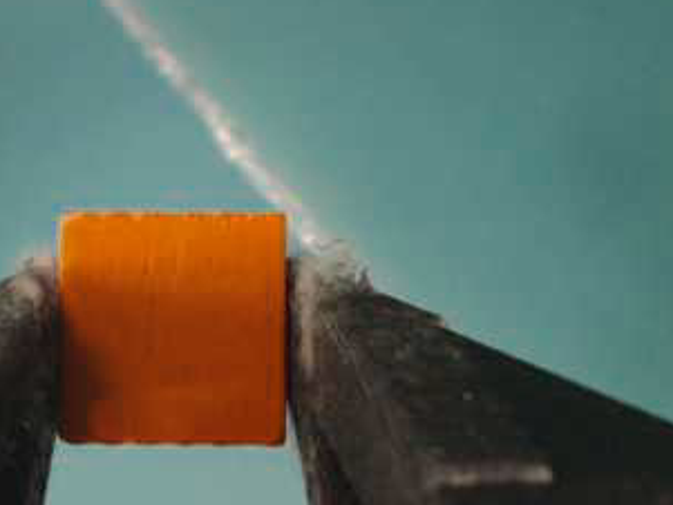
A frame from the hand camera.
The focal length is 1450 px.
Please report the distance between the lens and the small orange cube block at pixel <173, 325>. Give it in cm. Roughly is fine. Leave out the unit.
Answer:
15
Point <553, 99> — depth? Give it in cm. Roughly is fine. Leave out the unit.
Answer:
31
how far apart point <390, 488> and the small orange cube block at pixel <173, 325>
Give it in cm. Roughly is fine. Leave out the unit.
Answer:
5
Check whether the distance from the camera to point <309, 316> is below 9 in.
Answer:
yes
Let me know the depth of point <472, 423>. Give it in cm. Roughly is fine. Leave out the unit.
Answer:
10
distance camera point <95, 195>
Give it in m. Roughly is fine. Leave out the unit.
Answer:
0.34
